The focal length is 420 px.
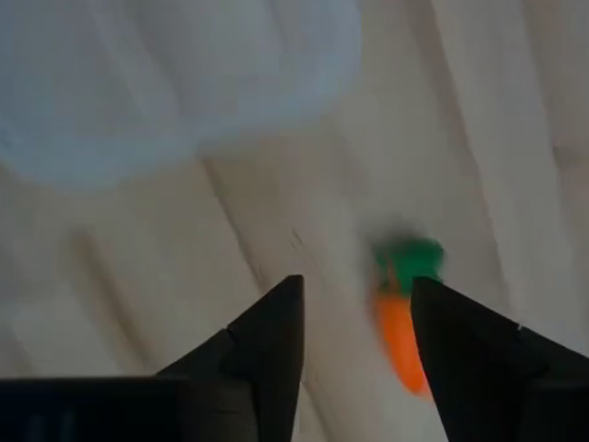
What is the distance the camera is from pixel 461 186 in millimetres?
215

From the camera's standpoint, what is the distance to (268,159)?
20.7 cm

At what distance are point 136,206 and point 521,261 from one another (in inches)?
8.25

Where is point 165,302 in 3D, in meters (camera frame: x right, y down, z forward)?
(-0.067, 0.043, 0.221)

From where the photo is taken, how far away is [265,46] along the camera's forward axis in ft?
0.64

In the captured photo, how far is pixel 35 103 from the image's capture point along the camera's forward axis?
197 millimetres

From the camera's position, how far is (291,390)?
83 mm

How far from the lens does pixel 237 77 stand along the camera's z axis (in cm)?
19.8

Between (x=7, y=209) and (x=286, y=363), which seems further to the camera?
(x=7, y=209)

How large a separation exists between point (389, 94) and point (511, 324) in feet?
0.50

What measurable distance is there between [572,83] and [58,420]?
254 mm

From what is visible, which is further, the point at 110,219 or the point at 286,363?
the point at 110,219

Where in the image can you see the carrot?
(397,322)

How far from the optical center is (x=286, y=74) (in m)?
0.20

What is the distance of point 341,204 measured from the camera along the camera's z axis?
214 millimetres

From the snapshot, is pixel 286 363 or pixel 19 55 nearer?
pixel 286 363

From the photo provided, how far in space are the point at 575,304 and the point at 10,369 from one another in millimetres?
317

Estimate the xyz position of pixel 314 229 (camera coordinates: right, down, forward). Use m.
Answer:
(0.011, 0.005, 0.216)
